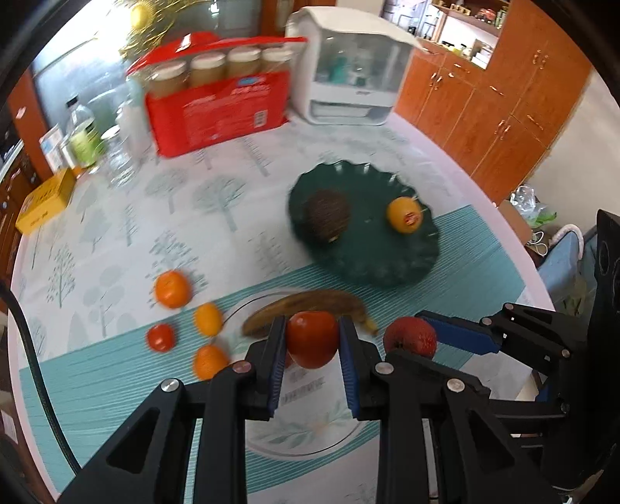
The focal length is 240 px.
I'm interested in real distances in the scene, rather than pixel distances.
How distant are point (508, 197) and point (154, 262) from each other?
199.9 cm

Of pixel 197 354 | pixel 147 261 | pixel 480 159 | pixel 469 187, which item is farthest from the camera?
pixel 480 159

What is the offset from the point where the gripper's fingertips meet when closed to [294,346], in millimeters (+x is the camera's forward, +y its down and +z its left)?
(-21, 5, 6)

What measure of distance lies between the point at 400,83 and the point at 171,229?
59.7cm

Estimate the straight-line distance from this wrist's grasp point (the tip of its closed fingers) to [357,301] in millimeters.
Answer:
149

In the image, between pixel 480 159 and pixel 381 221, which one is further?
pixel 480 159

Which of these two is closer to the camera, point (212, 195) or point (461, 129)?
point (212, 195)

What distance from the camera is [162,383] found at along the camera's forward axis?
65mm

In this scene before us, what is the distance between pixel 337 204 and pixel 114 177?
42.5 cm

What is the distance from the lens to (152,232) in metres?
0.302

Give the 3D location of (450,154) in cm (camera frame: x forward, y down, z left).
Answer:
(160.9, -92.0, -119.9)

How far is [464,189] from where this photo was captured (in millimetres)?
474

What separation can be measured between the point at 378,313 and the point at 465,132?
1909 mm

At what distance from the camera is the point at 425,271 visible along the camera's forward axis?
0.302 m

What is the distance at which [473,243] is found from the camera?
0.386 meters

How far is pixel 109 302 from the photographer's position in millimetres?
239

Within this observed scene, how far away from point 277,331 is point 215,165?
38.4 centimetres

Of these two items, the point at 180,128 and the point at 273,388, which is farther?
the point at 180,128

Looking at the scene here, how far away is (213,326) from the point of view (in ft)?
0.772

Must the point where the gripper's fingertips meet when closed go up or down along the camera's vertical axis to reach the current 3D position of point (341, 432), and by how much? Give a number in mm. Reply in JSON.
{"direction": "down", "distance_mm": 154}

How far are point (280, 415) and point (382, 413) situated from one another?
19.8cm

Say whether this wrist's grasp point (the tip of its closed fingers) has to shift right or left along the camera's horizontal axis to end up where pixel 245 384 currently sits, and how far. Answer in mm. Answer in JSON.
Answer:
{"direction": "left", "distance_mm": 22}

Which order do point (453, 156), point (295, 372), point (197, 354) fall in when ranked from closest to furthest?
point (197, 354), point (295, 372), point (453, 156)

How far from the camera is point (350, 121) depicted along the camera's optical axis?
521mm

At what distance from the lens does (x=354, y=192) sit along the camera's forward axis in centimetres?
38.2

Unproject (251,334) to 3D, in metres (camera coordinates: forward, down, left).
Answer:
(0.239, 0.075, 0.060)

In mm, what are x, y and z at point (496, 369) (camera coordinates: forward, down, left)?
(267, 173, -305)
